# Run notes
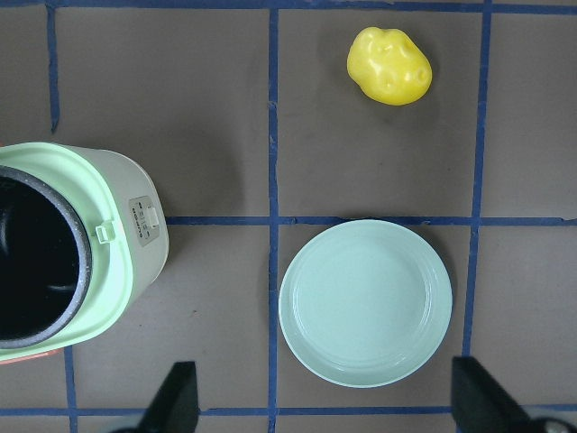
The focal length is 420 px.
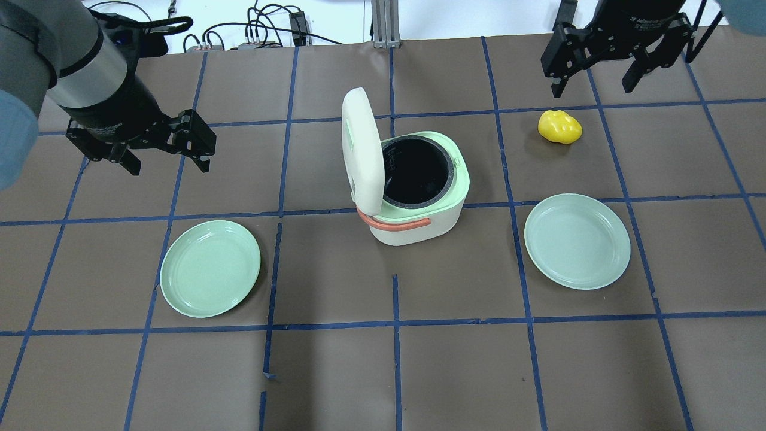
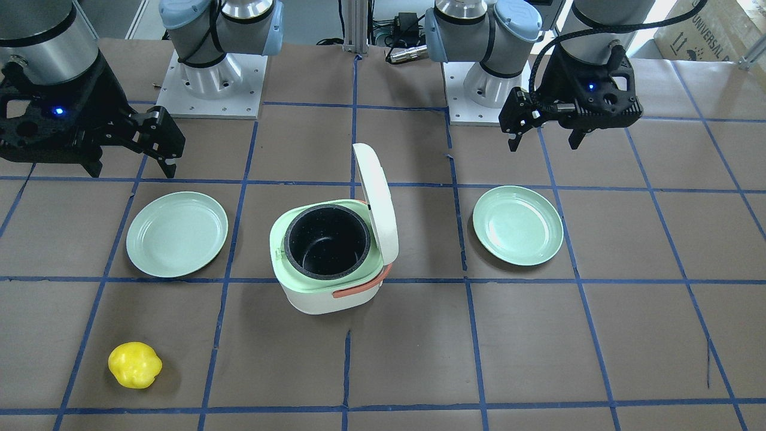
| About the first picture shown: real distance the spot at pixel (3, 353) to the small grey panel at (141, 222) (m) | 0.15 |
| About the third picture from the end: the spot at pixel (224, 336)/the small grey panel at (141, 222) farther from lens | spot at pixel (224, 336) |
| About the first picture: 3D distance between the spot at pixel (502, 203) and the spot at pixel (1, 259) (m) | 0.54 |
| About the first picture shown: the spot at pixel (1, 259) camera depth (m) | 0.40 |
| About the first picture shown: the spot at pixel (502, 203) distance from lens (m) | 0.50 |
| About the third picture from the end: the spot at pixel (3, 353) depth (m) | 0.33 |
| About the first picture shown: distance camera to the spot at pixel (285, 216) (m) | 0.49 |
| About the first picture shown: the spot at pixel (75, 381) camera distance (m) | 0.51 |
